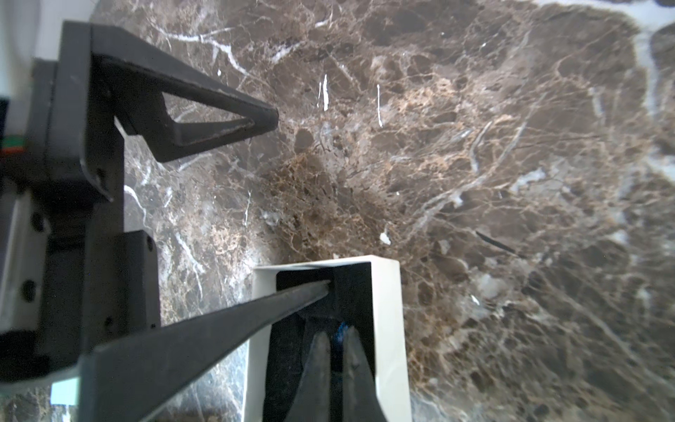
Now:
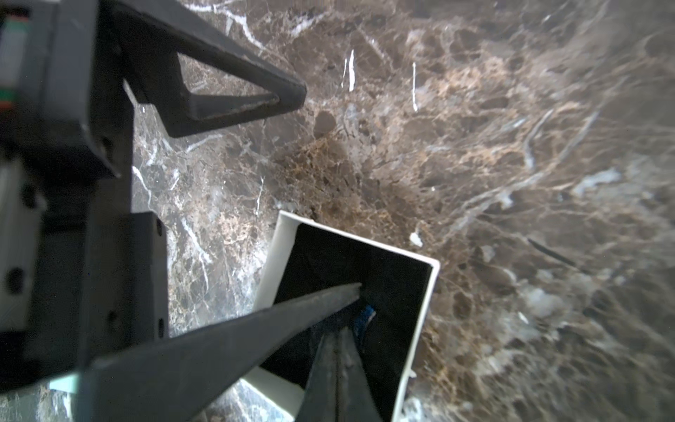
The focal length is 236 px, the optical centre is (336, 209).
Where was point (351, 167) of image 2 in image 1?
[328, 178]
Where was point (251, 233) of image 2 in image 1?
[241, 242]
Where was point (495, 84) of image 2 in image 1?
[445, 101]
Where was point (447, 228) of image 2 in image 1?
[411, 226]
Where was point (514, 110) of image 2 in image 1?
[461, 123]
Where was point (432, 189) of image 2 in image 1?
[397, 193]
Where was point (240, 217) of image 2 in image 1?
[230, 229]
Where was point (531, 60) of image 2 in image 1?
[472, 80]
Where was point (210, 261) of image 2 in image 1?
[203, 271]
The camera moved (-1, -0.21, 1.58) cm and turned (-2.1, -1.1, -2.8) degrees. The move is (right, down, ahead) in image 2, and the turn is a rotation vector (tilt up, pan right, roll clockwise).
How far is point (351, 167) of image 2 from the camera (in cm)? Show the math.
In image 1: (328, 178)
Lens distortion: small
Corrected for the turn = (328, 178) rotated by (2.1, 1.1, 2.8) degrees = (334, 169)
Shift in x = 334 - 351 = -17 px
Pixels from centre = 334 - 336 = -2 px
Depth = (focal length · move right - pixels from centre · move ahead) / shift = (236 · (-1) - (-2) · 1.58) / (-17) = (-236 - (-3.16)) / (-17) = -232.84 / (-17) = 13.7 cm
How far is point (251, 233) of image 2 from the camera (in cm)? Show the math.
In image 1: (241, 242)
Lens distortion: small
Corrected for the turn = (241, 242) rotated by (2.1, 1.1, 2.8) degrees = (245, 229)
Shift in x = 245 - 251 = -6 px, too small to triangulate
Depth ≈ 15.8 cm
